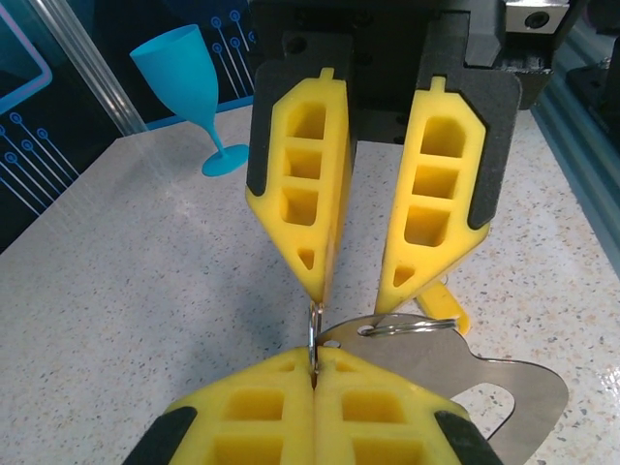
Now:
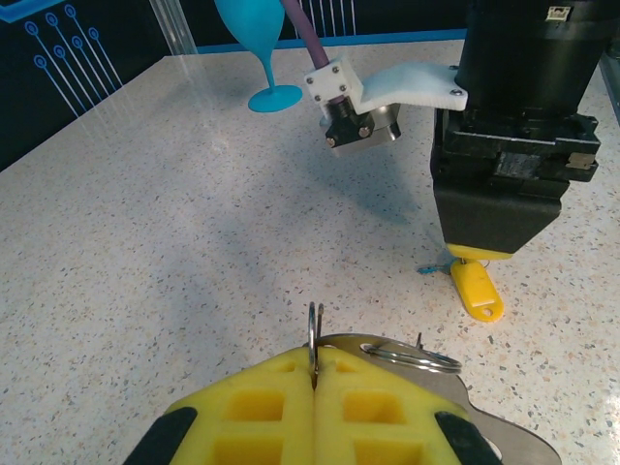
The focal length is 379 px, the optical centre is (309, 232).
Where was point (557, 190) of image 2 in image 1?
moved
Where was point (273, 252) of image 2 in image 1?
[247, 312]
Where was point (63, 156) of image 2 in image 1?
[29, 258]
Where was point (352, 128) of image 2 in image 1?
moved
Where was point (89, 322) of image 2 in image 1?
[76, 424]
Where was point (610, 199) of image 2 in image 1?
[544, 194]
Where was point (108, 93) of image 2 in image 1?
[65, 186]
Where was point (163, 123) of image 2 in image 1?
[123, 205]
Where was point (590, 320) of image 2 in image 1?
[548, 313]
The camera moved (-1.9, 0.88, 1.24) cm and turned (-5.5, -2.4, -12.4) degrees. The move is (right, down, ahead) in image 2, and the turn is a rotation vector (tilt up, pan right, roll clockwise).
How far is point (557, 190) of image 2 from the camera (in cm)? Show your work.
Match in image 1: it moved, so can't triangulate
Depth ≈ 17.1 cm
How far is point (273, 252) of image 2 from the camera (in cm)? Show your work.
Match in image 1: (247, 312)
Lens distortion: small
Corrected for the turn = (247, 312) rotated by (5.5, 2.4, 12.4) degrees = (252, 261)
Parallax in x = 252 − 273 = -21 px
Pixels from centre = 252 − 309 = -57 px
Depth = (focal length × move right − pixels from centre × move ahead) ÷ parallax = (379 × (-1.9) − (-57) × 1.24) ÷ (-21) = (-720.1 − (-70.68)) ÷ (-21) = -649.42 ÷ (-21) = 30.9 cm
